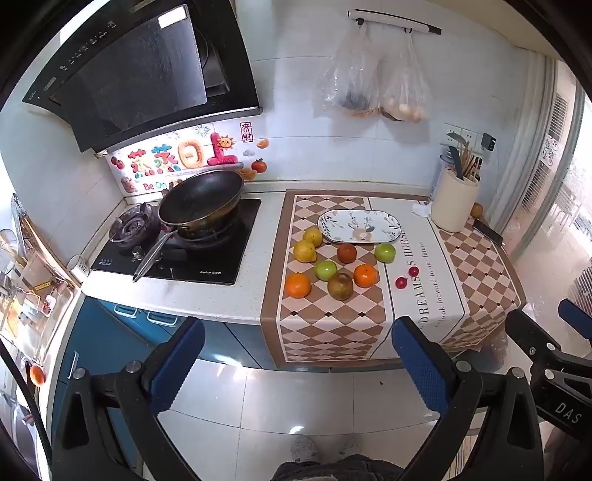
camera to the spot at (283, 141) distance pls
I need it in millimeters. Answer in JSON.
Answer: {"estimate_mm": 767}
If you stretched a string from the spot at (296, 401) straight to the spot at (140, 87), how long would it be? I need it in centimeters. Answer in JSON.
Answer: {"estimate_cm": 148.6}
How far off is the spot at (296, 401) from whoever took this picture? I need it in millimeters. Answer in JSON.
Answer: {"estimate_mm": 1012}
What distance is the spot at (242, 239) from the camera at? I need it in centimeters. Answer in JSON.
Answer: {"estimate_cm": 72.7}
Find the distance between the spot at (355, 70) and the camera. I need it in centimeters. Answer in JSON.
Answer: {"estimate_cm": 46.8}
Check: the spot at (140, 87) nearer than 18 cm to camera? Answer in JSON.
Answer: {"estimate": false}
